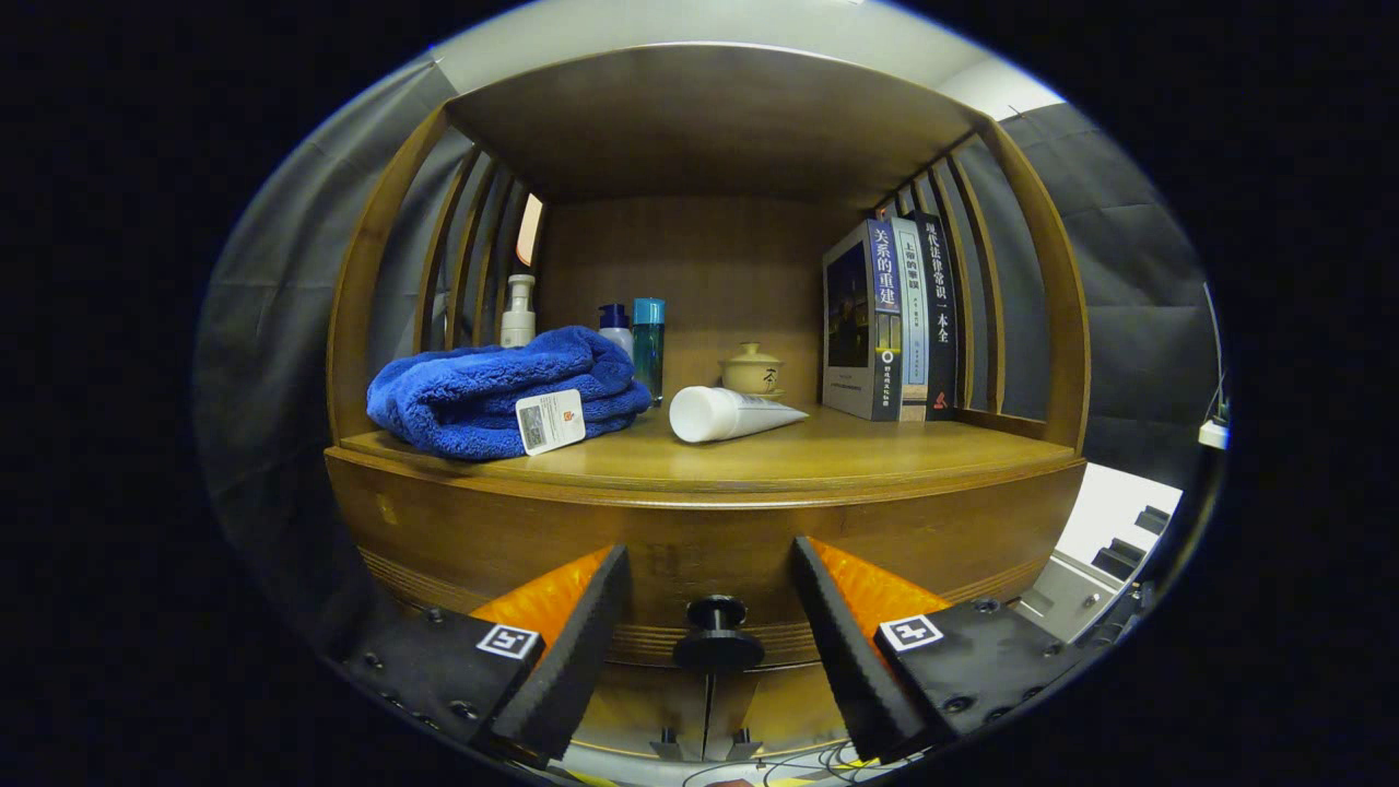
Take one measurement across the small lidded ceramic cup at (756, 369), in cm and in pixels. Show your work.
True size ≈ 7.5 cm
Edge pixels: (721, 365), (780, 372)
Apparent size = √((780 − 721)² + (372 − 365)²) = 59 px
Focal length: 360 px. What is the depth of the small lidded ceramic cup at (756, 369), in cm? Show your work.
Depth = focal length × true size ÷ apparent size = 360 × 7.5 ÷ 59 = 45.8 cm
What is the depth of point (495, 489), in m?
0.15
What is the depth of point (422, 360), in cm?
21.7
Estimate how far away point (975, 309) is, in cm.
29.6
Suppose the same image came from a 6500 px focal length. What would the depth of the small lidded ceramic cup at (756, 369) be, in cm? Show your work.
Depth = focal length × true size ÷ apparent size = 6500 × 7.5 ÷ 59 = 826.3 cm
